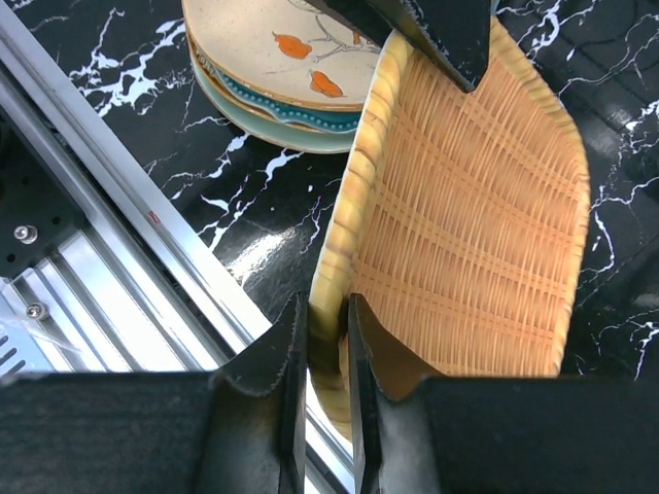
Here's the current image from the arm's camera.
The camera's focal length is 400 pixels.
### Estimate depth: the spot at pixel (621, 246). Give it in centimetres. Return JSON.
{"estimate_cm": 26.8}

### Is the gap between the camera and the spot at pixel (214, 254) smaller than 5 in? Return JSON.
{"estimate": false}

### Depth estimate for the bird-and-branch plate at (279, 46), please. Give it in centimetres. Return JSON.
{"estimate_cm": 25.7}

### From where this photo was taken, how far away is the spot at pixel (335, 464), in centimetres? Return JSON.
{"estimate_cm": 25.3}

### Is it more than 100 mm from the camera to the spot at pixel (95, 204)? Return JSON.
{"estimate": true}

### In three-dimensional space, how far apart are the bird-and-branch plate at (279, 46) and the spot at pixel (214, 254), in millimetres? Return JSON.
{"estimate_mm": 144}

